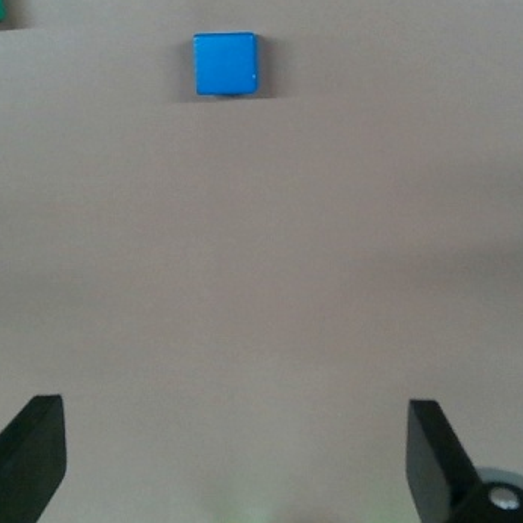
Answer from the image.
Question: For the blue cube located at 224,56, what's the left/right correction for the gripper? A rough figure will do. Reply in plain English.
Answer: The lateral move that lines the hand up with the blue cube located at 224,56 is 3 cm to the left.

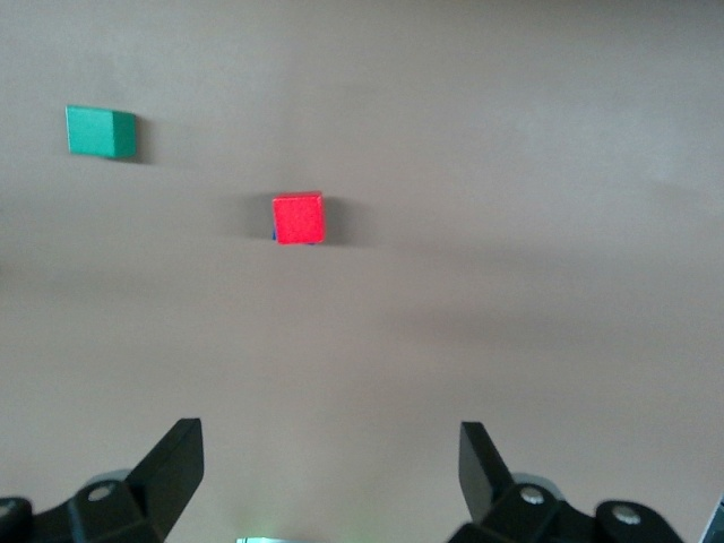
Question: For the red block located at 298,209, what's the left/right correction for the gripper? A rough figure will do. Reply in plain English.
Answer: The lateral move that lines the hand up with the red block located at 298,209 is 6 cm to the left.

